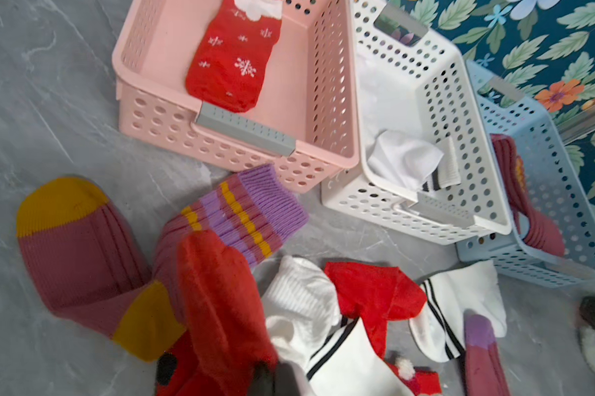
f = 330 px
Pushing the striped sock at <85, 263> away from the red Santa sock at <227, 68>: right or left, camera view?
left
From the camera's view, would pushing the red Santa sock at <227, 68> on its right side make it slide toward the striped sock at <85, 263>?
yes
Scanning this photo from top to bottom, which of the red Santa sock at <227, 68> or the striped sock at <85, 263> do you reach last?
the striped sock
